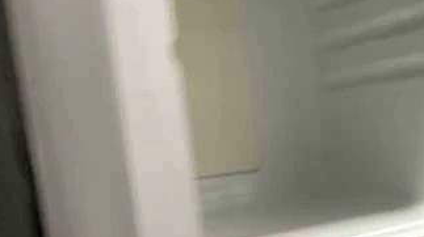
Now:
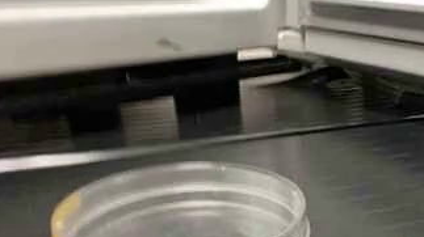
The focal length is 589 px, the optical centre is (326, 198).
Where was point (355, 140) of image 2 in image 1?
out of view
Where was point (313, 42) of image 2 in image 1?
out of view
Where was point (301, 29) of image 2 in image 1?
out of view
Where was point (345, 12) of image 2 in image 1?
out of view
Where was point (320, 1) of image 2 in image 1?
out of view
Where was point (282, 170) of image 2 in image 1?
out of view
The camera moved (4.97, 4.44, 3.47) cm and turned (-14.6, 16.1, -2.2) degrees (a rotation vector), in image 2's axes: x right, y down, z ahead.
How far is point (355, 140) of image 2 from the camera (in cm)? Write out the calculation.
Match in image 1: out of view, so can't triangulate
Depth by eye ≈ 37.3 cm
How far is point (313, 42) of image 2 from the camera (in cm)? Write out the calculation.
Match in image 1: out of view, so can't triangulate
Depth by eye ≈ 47.0 cm
